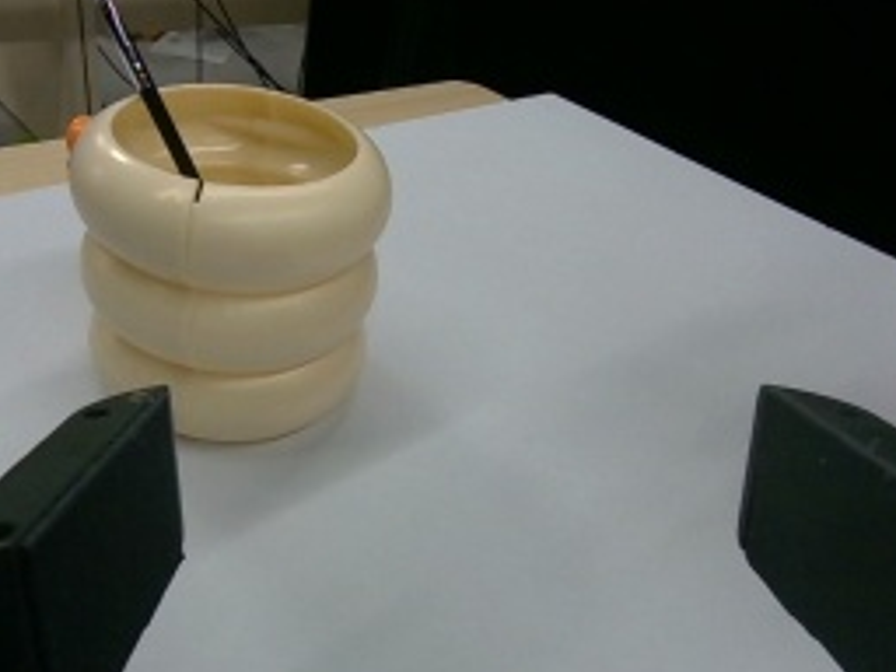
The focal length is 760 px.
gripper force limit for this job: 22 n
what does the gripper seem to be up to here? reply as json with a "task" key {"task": "approaching a container with a thin stick in it, with open jaws"}
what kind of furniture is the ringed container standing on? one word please table
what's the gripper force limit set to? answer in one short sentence the gripper force limit is 22 n.
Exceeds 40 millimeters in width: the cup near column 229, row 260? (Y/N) Y
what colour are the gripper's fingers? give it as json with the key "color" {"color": "black"}
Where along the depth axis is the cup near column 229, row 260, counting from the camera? It's about 217 millimeters away.
